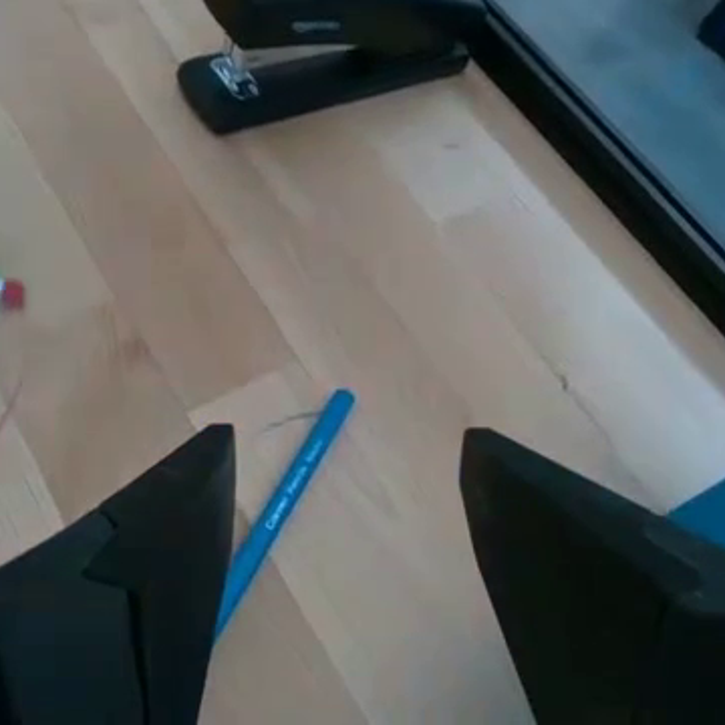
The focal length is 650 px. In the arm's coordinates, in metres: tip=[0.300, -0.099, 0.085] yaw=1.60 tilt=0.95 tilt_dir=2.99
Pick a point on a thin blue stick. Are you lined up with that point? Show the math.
Thin blue stick: pixel (250, 554)
Spot straight below the gripper: (241, 593)
Gap right in the picture: about 0.002 m
Gap up in the picture: about 0.011 m
Picture right, in the arm's axes = (cos(yaw), sin(yaw)) = (cos(1.60), sin(1.60)) = (-0.029, 1.000)
Picture up, in the arm's axes = (-sin(yaw), cos(yaw)) = (-1.000, -0.029)
Move = gap right * picture right + gap up * picture up = 0.002 * (-0.029, 1.000) + 0.011 * (-1.000, -0.029) = (-0.011, 0.002) m
New position = tip + move = (0.300, -0.099) + (-0.011, 0.002) = (0.289, -0.097) m
Length of the move = sqrt((-0.011)^2 + 0.002^2) = 0.011 m
Lined up (within 0.02 m)? 0.011 < 0.02, so yes
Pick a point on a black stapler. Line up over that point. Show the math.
Black stapler: pixel (375, 57)
Spot straight below the gripper: (241, 593)
Gap right in the picture: about 0.053 m
Gap up in the picture: about 0.242 m
Picture right, in the arm's axes = (cos(yaw), sin(yaw)) = (cos(1.60), sin(1.60)) = (-0.029, 1.000)
Picture up, in the arm's axes = (-sin(yaw), cos(yaw)) = (-1.000, -0.029)
Move = gap right * picture right + gap up * picture up = 0.053 * (-0.029, 1.000) + 0.242 * (-1.000, -0.029) = (-0.244, 0.046) m
New position = tip + move = (0.300, -0.099) + (-0.244, 0.046) = (0.056, -0.053) m
Length of the move = sqrt((-0.244)^2 + 0.046^2) = 0.248 m
Already lined up (within 0.02 m)? 0.248 >= 0.02, so no
